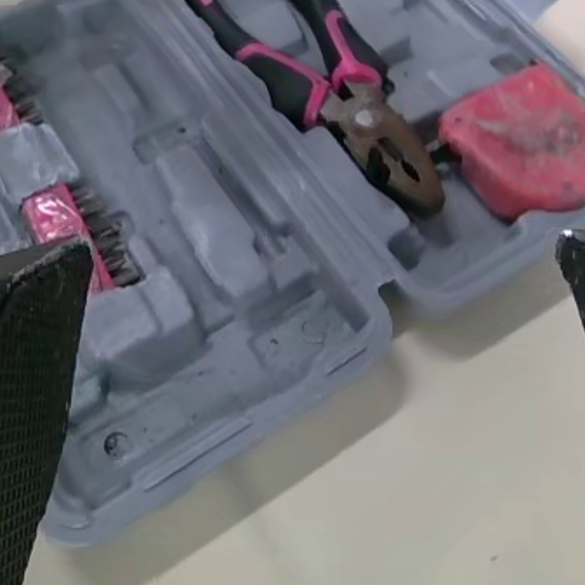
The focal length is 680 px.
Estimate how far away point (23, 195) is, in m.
0.237
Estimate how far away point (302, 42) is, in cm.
28.9
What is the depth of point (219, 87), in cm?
26.2
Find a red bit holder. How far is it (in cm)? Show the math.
Pixel: (535, 148)
Edge pixels: (491, 85), (574, 209)
Size in pixels = sqrt((574 - 491)^2 + (209 - 85)^2) = 149 px
Physical size ≈ 5.8 cm
Distance from the camera = focal length * physical size / size in pixels = 680 * 5.8 / 149 = 26.5 cm
